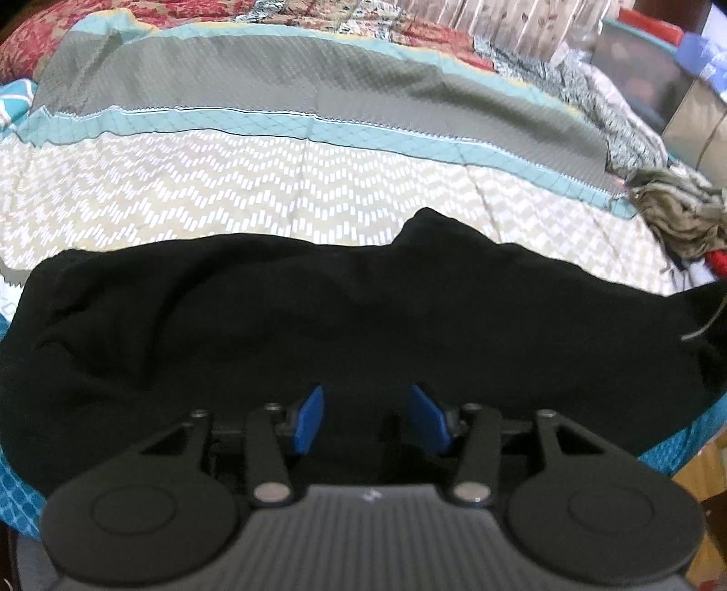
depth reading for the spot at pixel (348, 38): 52.7 cm.
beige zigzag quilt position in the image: (182, 196)
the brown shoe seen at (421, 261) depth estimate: Brown shoe not visible.
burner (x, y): Not in frame.
